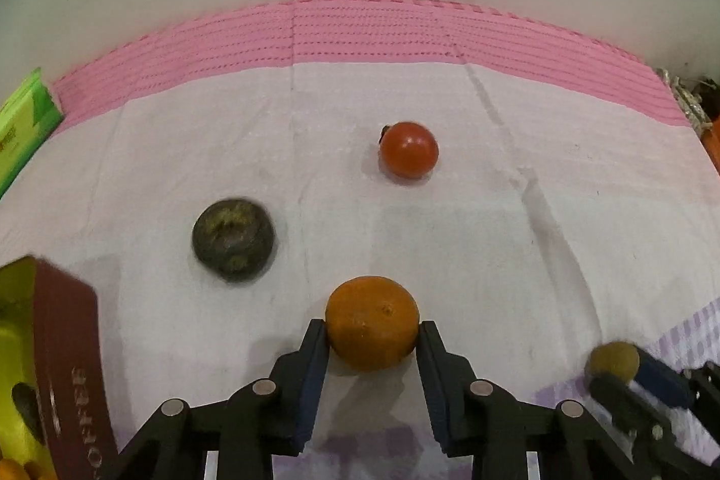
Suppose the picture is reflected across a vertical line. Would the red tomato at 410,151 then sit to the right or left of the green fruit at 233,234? Left.
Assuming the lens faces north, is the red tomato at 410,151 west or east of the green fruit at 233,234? East.
